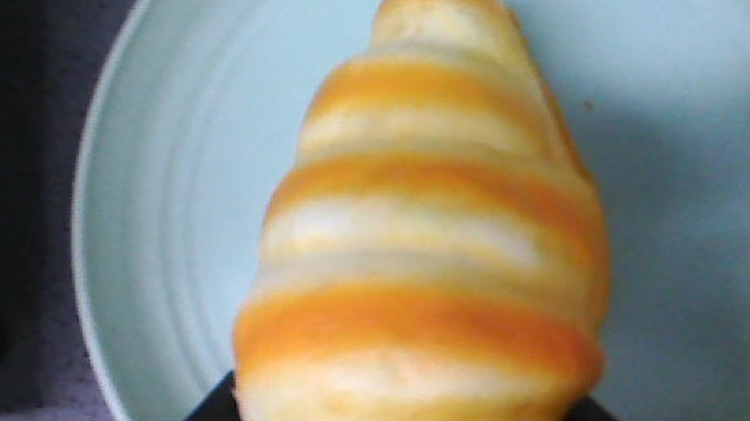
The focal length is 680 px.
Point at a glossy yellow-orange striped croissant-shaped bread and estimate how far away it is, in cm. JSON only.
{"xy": [417, 352], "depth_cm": 8.5}
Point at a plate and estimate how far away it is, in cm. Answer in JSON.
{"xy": [676, 31], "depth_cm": 16.2}
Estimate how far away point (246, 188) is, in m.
0.197
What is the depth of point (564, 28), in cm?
17.6
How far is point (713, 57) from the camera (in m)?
0.157
